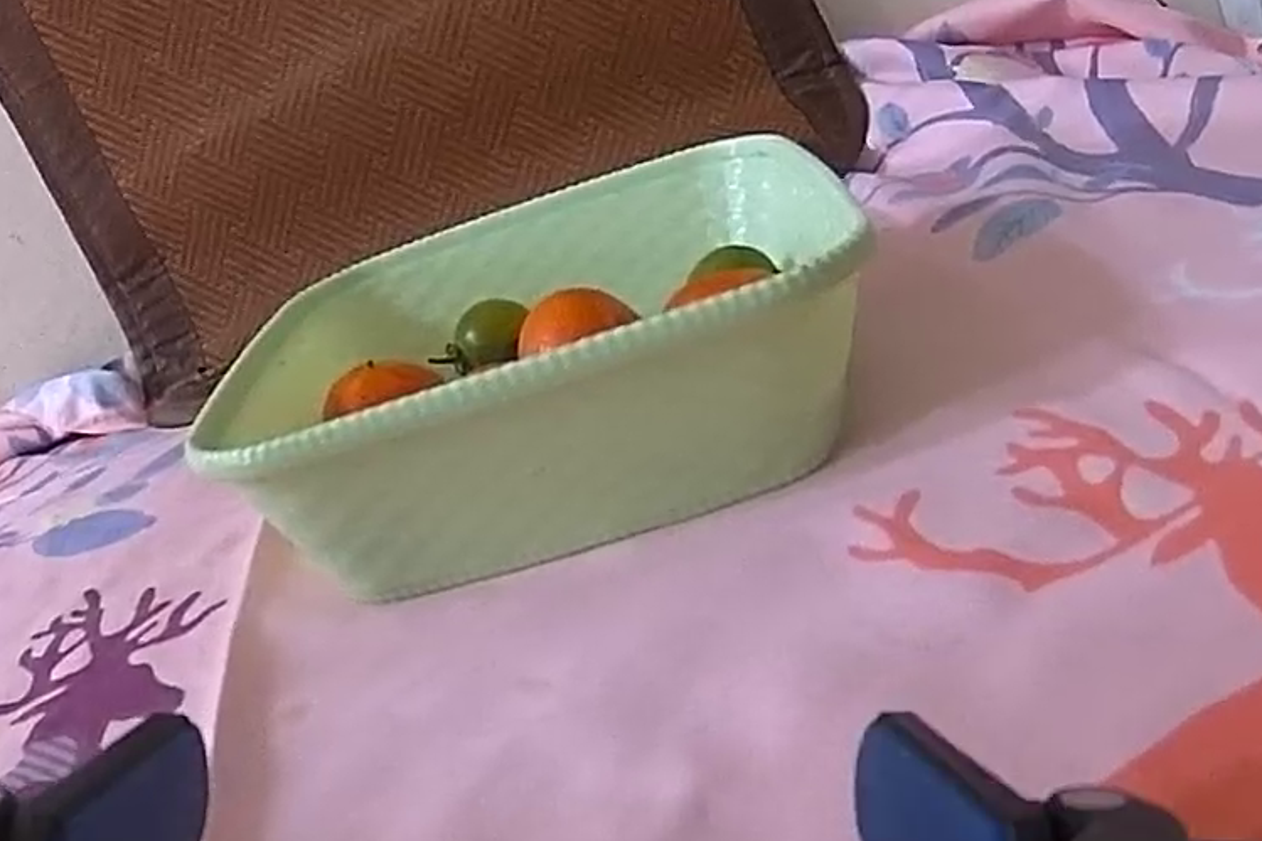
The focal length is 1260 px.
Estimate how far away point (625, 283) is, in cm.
40.4
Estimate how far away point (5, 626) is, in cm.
37.8
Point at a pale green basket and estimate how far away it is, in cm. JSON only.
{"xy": [700, 408], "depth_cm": 26.5}
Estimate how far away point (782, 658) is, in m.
0.227
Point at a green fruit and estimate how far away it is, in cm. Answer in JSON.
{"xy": [474, 324], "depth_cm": 39.4}
